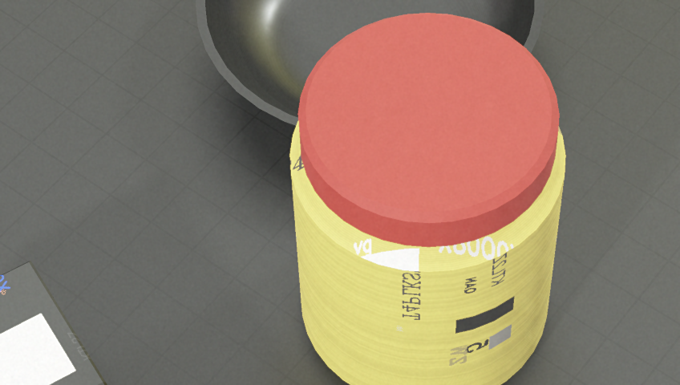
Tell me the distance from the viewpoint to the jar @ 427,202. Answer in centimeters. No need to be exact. 48
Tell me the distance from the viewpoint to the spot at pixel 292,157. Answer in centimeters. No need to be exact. 51
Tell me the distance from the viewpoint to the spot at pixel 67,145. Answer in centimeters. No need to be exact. 61
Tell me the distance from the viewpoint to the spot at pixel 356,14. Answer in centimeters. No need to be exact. 63
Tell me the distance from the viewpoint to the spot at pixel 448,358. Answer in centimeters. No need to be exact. 53
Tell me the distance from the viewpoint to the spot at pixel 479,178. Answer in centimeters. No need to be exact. 48
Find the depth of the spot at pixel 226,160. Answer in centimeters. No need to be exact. 61
